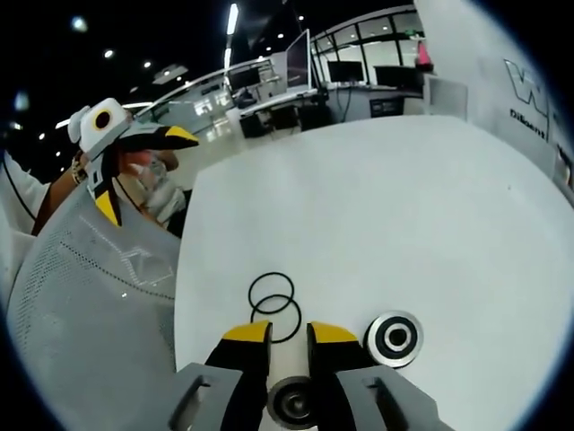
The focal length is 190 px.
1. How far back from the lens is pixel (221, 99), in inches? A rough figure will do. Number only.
152
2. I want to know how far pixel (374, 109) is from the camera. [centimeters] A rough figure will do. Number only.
157
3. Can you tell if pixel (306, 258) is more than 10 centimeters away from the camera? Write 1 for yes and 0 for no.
1
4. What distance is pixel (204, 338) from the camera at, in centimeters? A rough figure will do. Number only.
14
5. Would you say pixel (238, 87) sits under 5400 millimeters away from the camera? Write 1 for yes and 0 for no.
1
